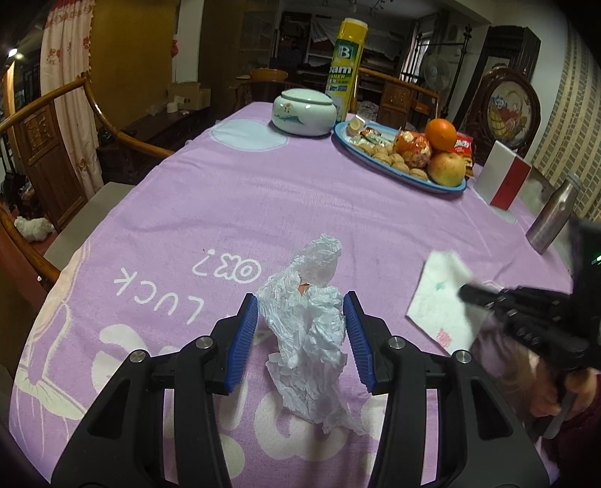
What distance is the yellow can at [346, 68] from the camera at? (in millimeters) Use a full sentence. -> The camera is separated from the yellow can at [346, 68] by 408 mm.
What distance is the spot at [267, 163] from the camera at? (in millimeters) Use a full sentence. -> The camera is separated from the spot at [267, 163] by 334 mm.
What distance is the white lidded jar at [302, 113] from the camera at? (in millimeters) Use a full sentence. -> The camera is separated from the white lidded jar at [302, 113] by 400 mm.
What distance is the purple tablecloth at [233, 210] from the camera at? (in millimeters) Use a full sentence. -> The camera is separated from the purple tablecloth at [233, 210] by 247 mm.
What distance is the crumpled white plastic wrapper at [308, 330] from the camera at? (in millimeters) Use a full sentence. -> The camera is separated from the crumpled white plastic wrapper at [308, 330] by 117 mm.
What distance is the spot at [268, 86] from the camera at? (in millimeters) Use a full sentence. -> The camera is separated from the spot at [268, 86] by 1677 mm.
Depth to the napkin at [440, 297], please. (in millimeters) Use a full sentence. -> The distance between the camera and the napkin at [440, 297] comes out to 198 mm.
